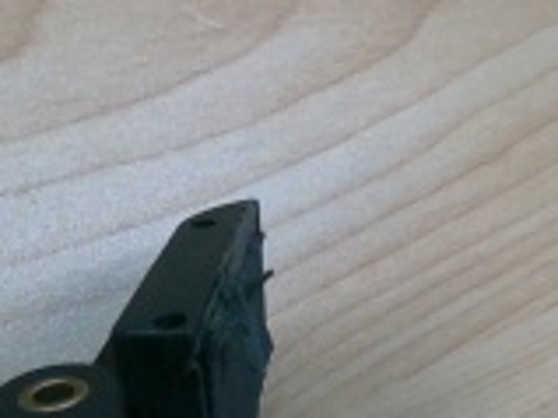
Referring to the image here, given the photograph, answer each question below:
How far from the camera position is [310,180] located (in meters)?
0.138

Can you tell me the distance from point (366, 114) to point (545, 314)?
52 mm

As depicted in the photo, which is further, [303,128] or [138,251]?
[303,128]

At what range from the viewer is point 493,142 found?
0.160m

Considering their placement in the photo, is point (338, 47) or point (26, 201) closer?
point (26, 201)

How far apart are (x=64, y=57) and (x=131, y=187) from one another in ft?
0.087

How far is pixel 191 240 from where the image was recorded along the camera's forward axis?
0.312 feet

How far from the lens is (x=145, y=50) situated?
141 mm

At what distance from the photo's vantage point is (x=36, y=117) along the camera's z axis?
126 mm

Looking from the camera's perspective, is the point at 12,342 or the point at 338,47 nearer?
the point at 12,342

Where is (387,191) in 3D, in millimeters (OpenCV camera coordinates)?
(21, -3, 143)

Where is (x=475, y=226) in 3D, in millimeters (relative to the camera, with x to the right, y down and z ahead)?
(38, 3, 145)

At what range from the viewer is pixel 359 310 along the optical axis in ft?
0.413

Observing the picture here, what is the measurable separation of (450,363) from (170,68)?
0.234 feet

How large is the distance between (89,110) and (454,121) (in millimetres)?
73

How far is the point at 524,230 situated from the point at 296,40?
0.194 feet

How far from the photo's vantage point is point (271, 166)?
0.448 feet

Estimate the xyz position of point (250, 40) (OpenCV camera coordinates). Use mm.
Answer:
(-5, -32, 152)

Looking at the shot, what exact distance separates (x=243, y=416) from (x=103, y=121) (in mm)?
61

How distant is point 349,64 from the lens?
0.517 ft

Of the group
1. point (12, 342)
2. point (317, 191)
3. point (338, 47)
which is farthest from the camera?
point (338, 47)

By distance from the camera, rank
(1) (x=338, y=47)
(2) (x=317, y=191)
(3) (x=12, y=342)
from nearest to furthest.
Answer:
(3) (x=12, y=342), (2) (x=317, y=191), (1) (x=338, y=47)

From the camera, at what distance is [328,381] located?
0.384 feet
